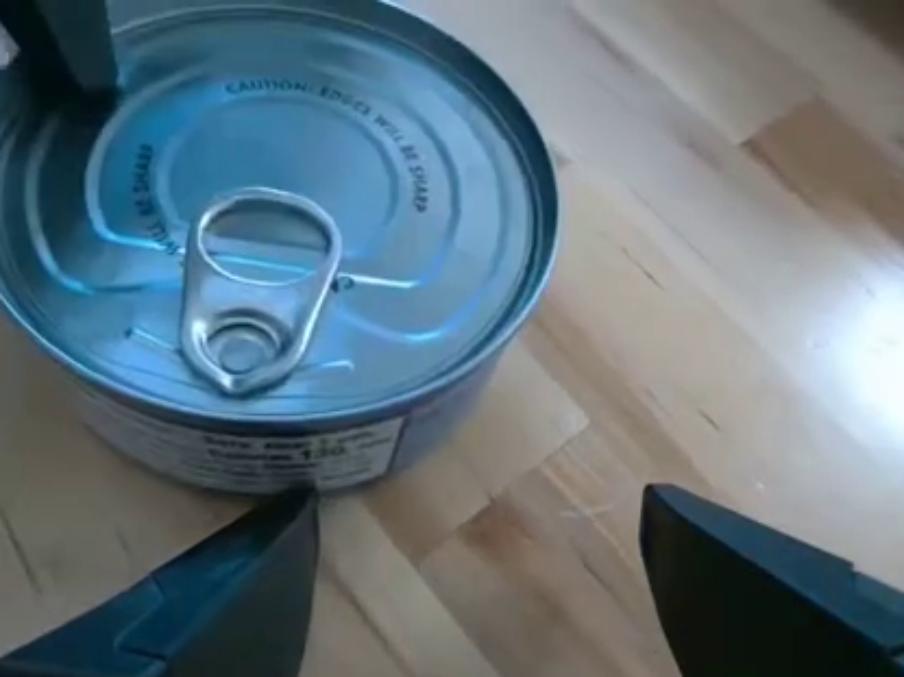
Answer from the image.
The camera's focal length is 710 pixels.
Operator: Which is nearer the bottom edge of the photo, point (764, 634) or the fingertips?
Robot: point (764, 634)
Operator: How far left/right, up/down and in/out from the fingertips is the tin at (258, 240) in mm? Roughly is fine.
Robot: 36 millimeters left, 40 millimeters up, 14 millimeters forward
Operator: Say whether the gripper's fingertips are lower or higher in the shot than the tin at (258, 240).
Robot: lower
